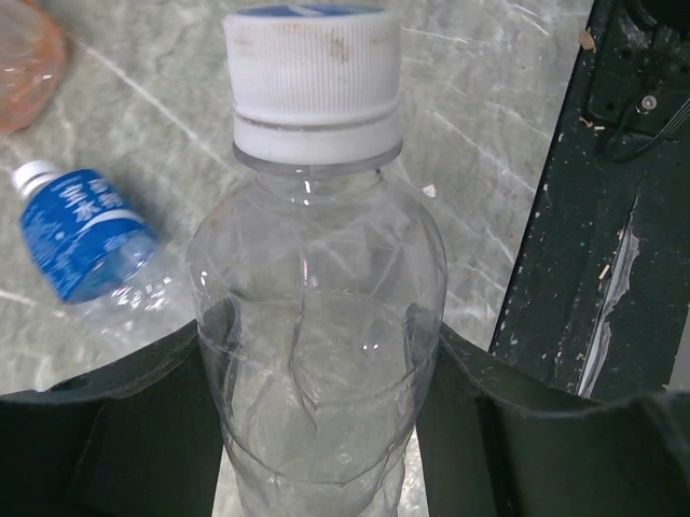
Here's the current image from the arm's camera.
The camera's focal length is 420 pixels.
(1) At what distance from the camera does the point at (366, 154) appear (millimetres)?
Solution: 72
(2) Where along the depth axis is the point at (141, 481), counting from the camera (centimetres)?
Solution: 7.5
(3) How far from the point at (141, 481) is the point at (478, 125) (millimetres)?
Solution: 301
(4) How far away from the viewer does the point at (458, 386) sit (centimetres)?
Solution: 8.5
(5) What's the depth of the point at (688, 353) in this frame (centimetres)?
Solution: 28.1
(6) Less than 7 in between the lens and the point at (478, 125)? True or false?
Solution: False
